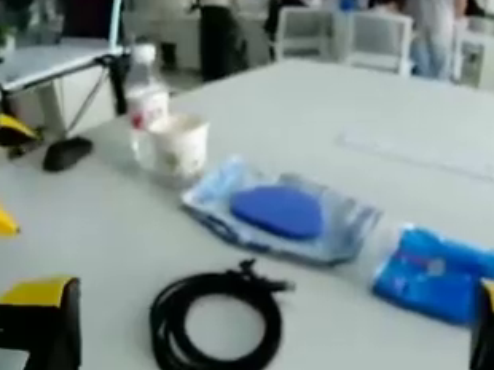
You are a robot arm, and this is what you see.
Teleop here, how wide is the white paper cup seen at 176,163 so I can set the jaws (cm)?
7 cm
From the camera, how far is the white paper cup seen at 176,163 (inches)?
16 in
